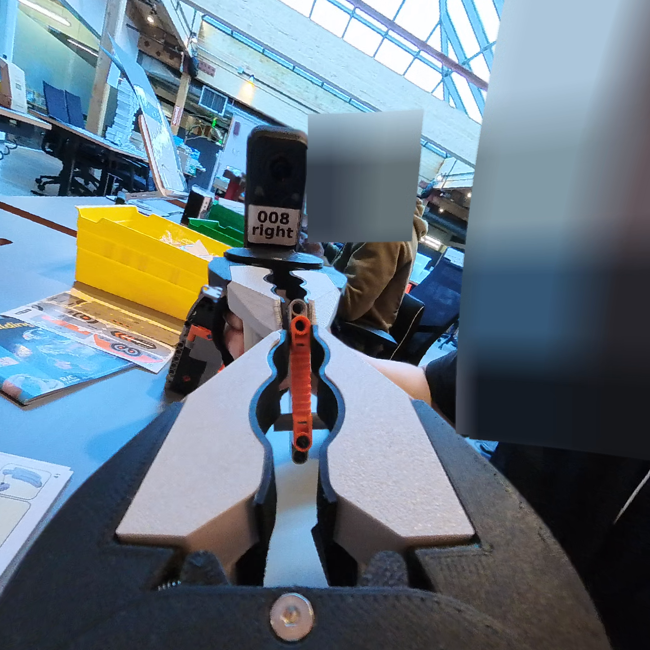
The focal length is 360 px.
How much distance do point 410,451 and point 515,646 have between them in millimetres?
38

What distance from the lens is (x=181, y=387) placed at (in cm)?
36.5

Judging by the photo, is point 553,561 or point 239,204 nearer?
point 553,561

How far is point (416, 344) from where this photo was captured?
4.962 feet

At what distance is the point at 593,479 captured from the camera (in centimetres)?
27.3

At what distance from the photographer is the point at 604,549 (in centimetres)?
24.8

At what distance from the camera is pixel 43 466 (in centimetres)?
22.0

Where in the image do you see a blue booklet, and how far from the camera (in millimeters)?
(11, 353), 303 millimeters

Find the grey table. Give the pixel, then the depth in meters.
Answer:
(11,269), 0.459 meters

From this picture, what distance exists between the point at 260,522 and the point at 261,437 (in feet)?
0.062

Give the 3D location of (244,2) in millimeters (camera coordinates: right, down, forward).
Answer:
(-1100, -4169, 5210)

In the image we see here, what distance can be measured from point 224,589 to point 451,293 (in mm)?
1650

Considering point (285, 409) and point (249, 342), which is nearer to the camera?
point (249, 342)

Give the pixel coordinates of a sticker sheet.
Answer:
[95, 320]

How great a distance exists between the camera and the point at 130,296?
0.528 meters

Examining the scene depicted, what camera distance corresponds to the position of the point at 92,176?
4.603 m

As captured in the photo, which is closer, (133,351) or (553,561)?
(553,561)

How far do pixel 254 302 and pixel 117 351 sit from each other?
286mm

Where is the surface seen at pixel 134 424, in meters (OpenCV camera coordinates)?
(-0.167, 0.088, 0.296)

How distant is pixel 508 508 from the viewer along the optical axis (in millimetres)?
67
